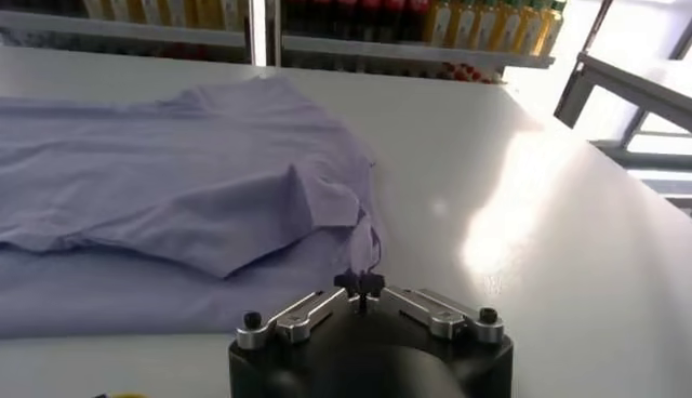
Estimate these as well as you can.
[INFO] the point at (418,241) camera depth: 0.30 m
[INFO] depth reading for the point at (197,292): 0.25 m
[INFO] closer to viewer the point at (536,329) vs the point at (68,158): the point at (536,329)
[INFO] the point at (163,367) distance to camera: 0.19 m
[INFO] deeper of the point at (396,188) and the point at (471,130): the point at (471,130)
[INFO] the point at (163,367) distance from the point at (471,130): 0.44 m
